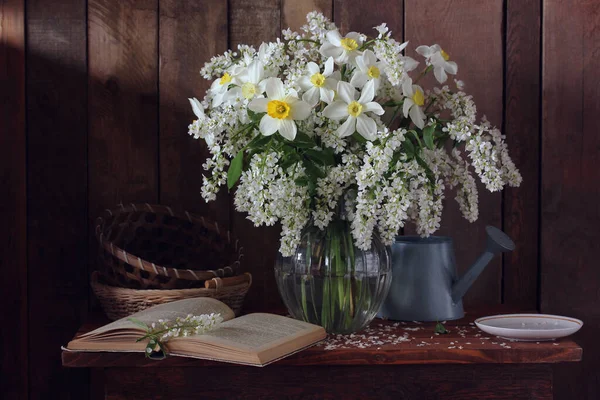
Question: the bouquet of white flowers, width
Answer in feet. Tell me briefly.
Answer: I'd estimate 1.4 ft.

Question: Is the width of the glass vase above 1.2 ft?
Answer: No.

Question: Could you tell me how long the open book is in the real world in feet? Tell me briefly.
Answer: Looks like 1.1 ft.

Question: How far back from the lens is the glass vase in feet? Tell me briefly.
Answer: The depth is 4.8 ft.

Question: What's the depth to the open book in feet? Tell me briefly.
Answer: Close to 4.5 ft.

